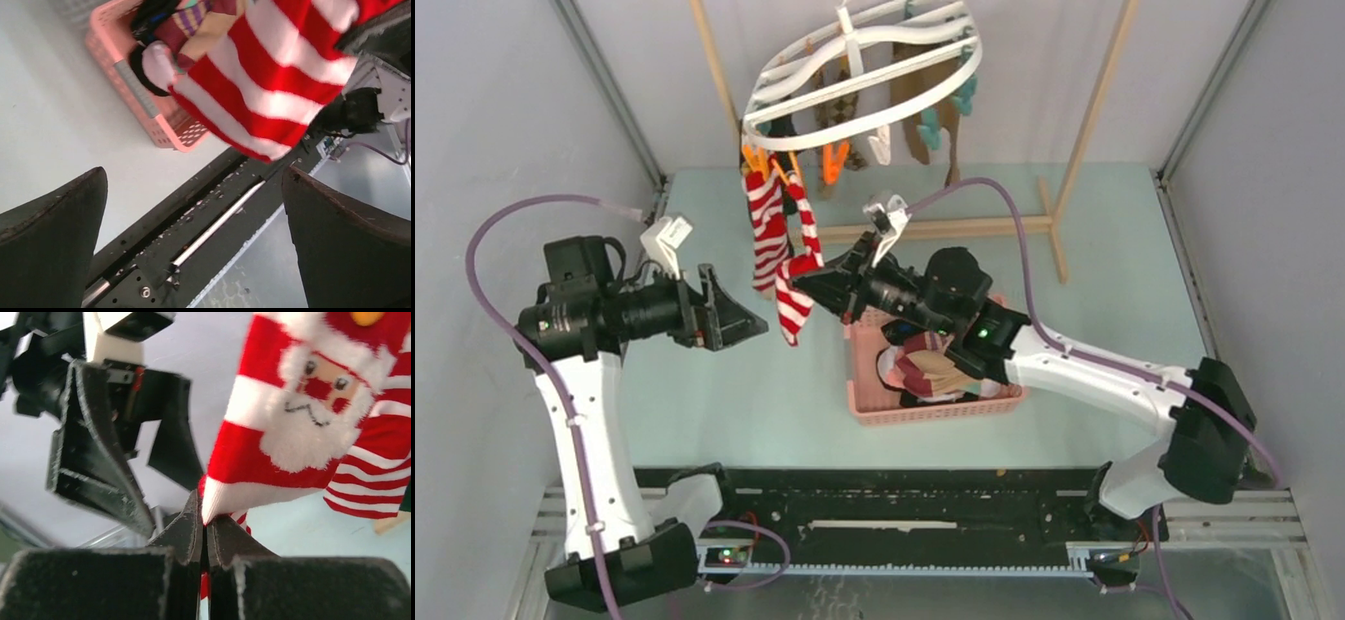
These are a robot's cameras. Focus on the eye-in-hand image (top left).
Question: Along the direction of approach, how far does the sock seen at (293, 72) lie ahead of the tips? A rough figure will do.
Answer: 3 centimeters.

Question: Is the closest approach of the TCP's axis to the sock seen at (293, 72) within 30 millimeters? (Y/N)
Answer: N.

